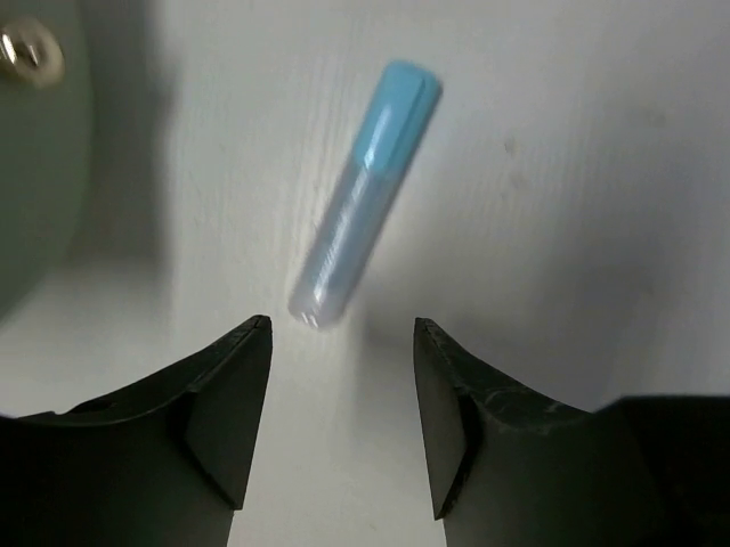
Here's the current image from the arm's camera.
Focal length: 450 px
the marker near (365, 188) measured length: 12 centimeters
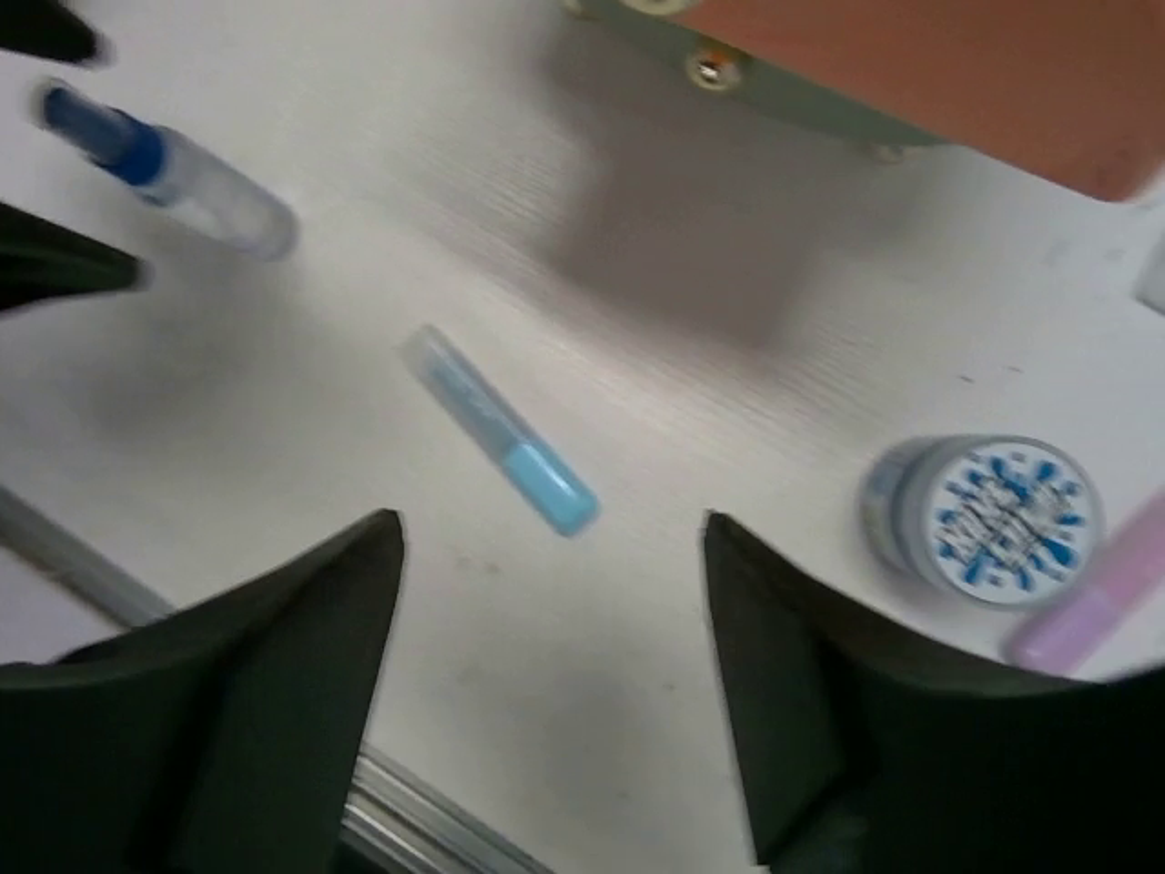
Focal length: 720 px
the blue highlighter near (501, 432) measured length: 12 centimeters
